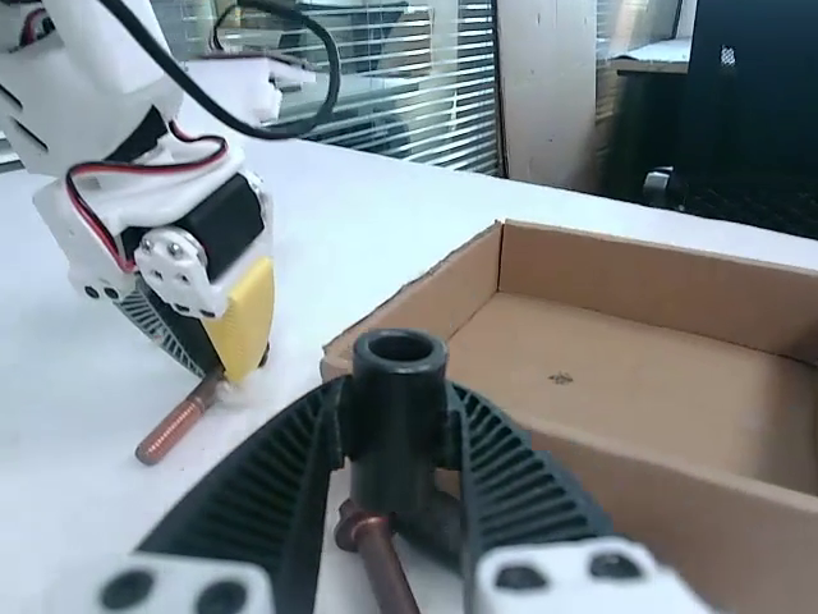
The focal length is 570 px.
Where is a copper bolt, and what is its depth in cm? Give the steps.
Position in the image: (185, 415)
Edge pixels: (141, 460), (221, 380)
Apparent size = √((221 - 141)² + (460 - 380)²) = 113 px
True size ≈ 4.2 cm
Distance = focal length · true size / apparent size = 570 · 4.2 / 113 = 21.2 cm
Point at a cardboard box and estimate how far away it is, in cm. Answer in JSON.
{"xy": [652, 363], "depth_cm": 25.9}
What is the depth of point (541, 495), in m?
0.09
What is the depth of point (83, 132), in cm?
18.4
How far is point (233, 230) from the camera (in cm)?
20.3
